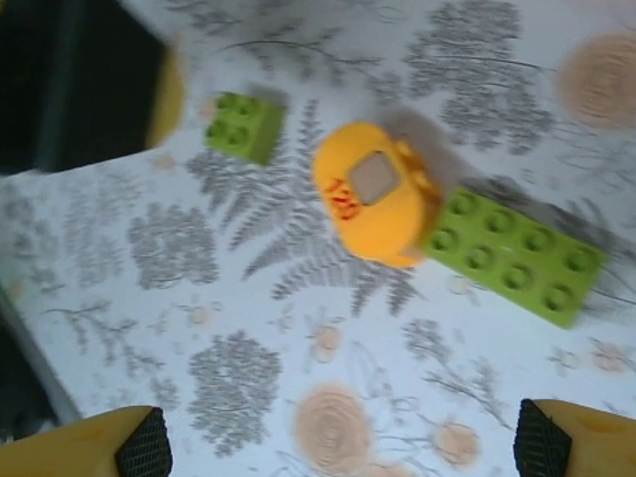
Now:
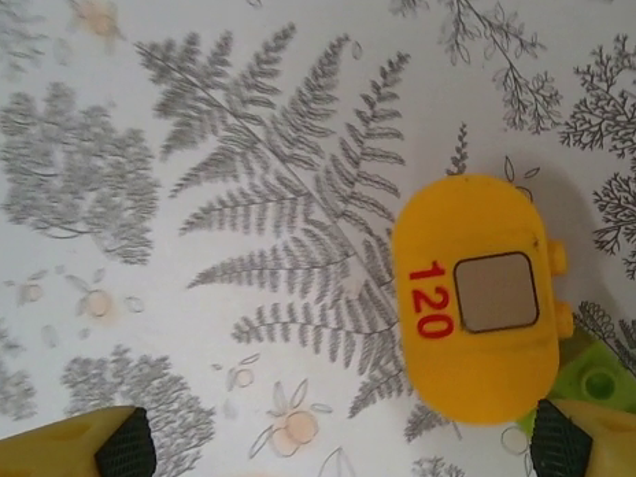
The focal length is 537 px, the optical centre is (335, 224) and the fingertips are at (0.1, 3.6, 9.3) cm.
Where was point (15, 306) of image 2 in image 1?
[155, 338]
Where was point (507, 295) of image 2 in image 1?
[379, 176]
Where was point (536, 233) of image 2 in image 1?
[381, 138]
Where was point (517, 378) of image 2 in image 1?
[401, 218]
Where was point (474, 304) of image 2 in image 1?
[365, 190]
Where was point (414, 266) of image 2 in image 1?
[327, 185]
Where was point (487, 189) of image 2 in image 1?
[350, 130]
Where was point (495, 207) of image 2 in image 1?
[357, 136]
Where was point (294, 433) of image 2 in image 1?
[326, 344]
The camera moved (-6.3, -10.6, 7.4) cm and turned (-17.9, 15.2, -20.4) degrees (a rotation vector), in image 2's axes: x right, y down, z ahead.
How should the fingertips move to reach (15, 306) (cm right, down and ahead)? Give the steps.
Same point in image 1: (155, 338)
Lens distortion: small
Corrected for the turn = (155, 338) rotated by (17.9, -15.2, 20.4) degrees = (-25, 67)
Disparity in y = 67 − 306 = -239 px
Pixels from centre = 67 − 224 = -157 px
Depth = (focal length × move down − pixels from centre × move ahead) / disparity = (537 × (-10.6) − (-157) × 7.4) / (-239) = (-5692.2 − (-1161.8)) / (-239) = -4530.4 / (-239) = 19.0 cm
Right of the camera ≈ -11.5 cm
Down from the camera ≈ 2.9 cm
Offset = (right, down, depth) − fingertips = (-11.5, 2.9, 19.0) − (0.1, 3.6, 9.3) = (-11.6, -0.7, 9.7) cm
Would the fingertips close on that exact spot? no
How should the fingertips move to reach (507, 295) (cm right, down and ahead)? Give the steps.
Same point in image 1: (379, 176)
Lens distortion: small
Corrected for the turn = (379, 176) rotated by (17.9, -15.2, 20.4) degrees = (282, -8)
Disparity in y = -8 − 295 = -303 px
Pixels from centre = -8 − 224 = -232 px
Depth = (focal length × move down − pixels from centre × move ahead) / disparity = (537 × (-10.6) − (-232) × 7.4) / (-303) = (-5692.2 − (-1716.8)) / (-303) = -3975.4 / (-303) = 13.1 cm
Right of the camera = (x − centre x) × depth / focal length = (507 − 335) × 13.1 / 537 = 4.2 cm
Down from the camera = (y − centre y) × depth / focal length = (295 − 224) × 13.1 / 537 = 1.7 cm
Offset = (right, down, depth) − fingertips = (4.2, 1.7, 13.1) − (0.1, 3.6, 9.3) = (4.1, -1.9, 3.8) cm
Would the fingertips close on that exact spot? no
